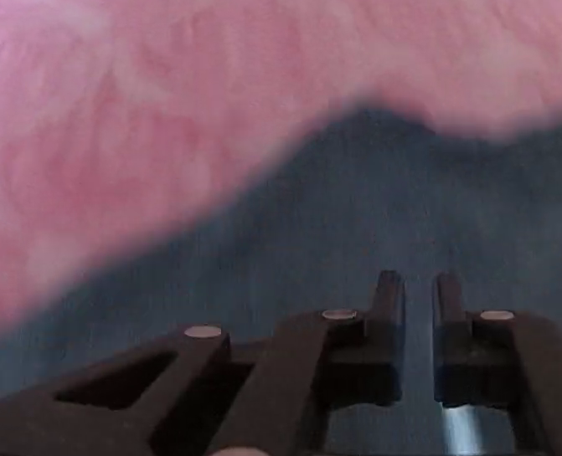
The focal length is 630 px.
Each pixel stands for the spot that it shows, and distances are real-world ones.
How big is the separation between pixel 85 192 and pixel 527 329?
0.604 ft

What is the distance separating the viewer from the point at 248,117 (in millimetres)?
274

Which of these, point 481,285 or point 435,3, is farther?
point 435,3

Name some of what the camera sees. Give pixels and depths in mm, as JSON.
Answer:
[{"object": "pink rose-patterned bed cover", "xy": [117, 36], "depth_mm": 312}]

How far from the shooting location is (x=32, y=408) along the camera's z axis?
7.6 centimetres

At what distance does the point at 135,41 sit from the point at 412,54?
0.477 feet

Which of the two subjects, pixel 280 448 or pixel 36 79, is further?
pixel 36 79

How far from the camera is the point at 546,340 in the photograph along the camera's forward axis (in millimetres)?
90

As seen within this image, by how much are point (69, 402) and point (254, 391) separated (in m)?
0.025

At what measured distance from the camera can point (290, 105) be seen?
0.926 feet

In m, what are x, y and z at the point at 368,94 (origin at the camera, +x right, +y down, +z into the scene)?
(0.041, -0.063, 0.292)

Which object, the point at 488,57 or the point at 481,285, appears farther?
the point at 488,57

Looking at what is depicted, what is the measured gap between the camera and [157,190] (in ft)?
0.791

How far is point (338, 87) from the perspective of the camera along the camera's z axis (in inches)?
11.59

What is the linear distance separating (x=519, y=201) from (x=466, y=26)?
170mm

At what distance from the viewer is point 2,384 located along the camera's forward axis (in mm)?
164

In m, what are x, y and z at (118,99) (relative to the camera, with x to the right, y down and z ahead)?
(-0.075, -0.055, 0.276)

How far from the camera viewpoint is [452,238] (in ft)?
0.666
